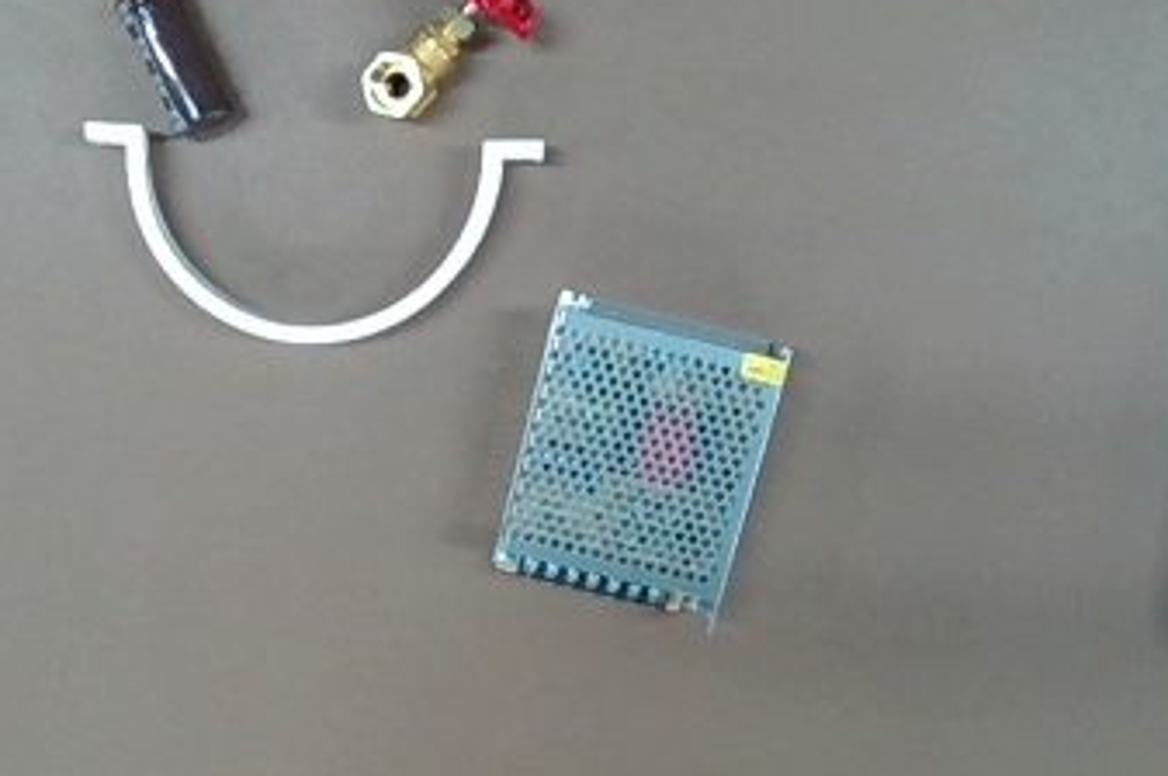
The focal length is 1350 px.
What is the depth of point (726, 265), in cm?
59.9
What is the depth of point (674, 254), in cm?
59.9
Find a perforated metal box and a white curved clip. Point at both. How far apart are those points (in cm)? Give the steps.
Perforated metal box: pixel (653, 413), depth ≈ 57.8 cm
White curved clip: pixel (129, 136), depth ≈ 57.9 cm
Offset in the image plane ≈ 25.5 cm
Depth offset = 57.9 - 57.8 = 0.1 cm
Distance = sqrt(offset in the image plane^2 + depth offset^2) = sqrt(25.5^2 + 0.1^2) = 25.5 cm
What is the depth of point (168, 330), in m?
0.615
